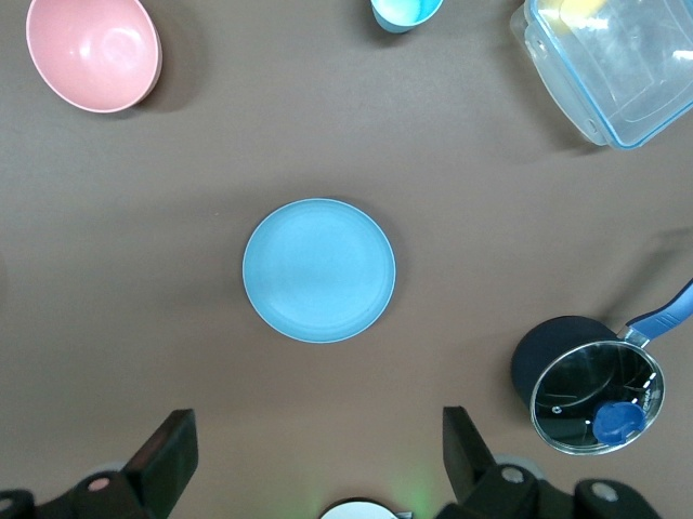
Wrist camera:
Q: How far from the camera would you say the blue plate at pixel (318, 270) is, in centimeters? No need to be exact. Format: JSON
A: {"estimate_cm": 57}
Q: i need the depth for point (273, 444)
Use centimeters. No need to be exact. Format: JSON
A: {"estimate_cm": 65}
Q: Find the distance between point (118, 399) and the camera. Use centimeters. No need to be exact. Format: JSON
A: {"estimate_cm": 63}
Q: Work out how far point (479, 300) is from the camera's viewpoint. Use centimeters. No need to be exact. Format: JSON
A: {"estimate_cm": 58}
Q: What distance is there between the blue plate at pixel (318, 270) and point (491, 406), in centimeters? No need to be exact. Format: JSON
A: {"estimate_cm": 34}
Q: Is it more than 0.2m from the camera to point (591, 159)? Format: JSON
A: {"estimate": true}
